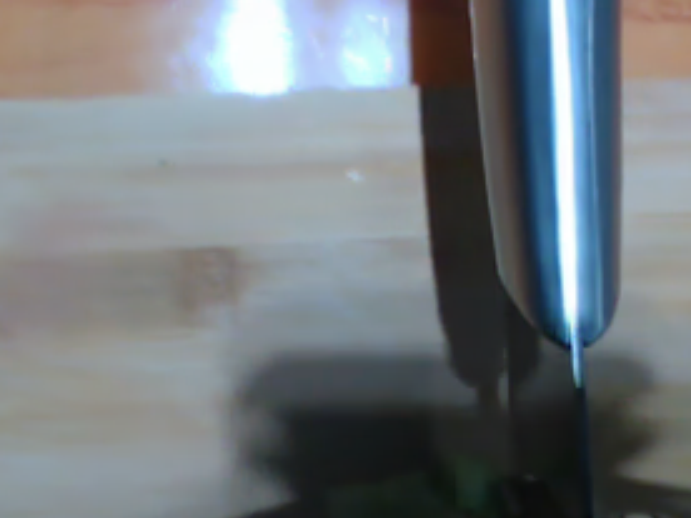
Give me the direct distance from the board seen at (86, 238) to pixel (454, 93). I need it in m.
0.092

